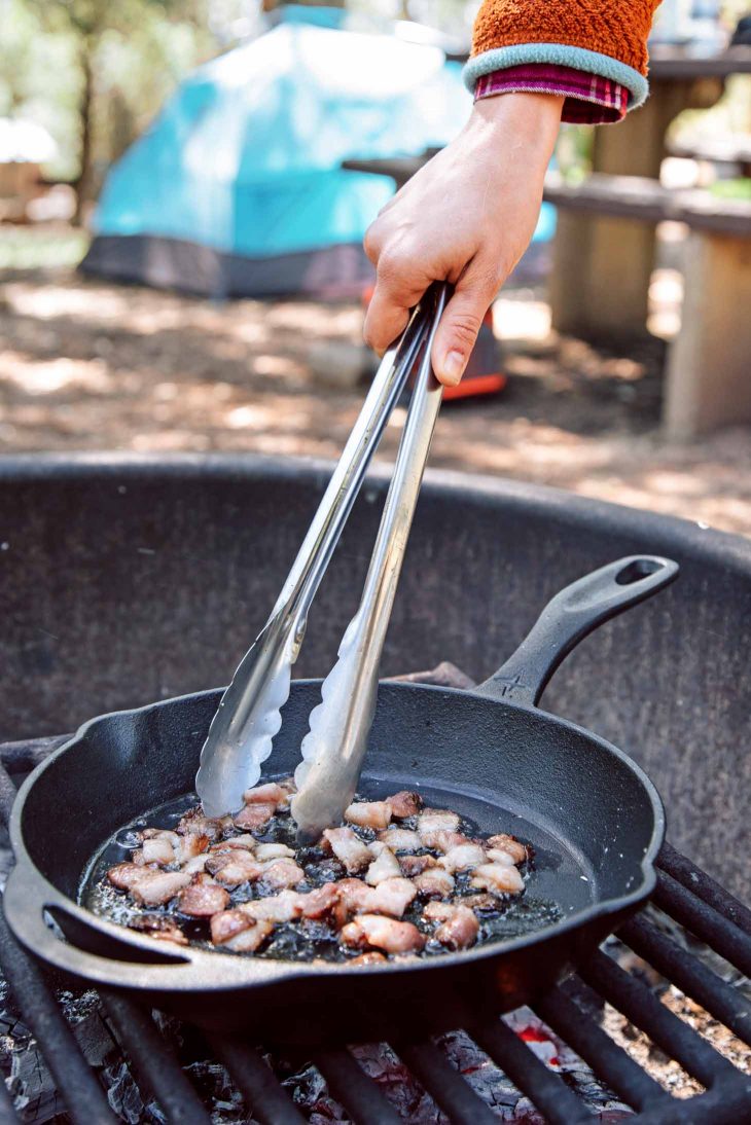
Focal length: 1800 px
how far away is the plaid shirt cuff from the camera in this shot
Answer: ~896 mm
Is the camera more than 2000 mm away from the skillet handle near (x=575, y=622)?
Answer: no
How big is the depth gap between the surface at (x=653, y=704) and the surface at (x=587, y=85)?
Answer: ~199 mm
What's the depth to the surface at (x=163, y=464)?
Answer: ~1196 mm
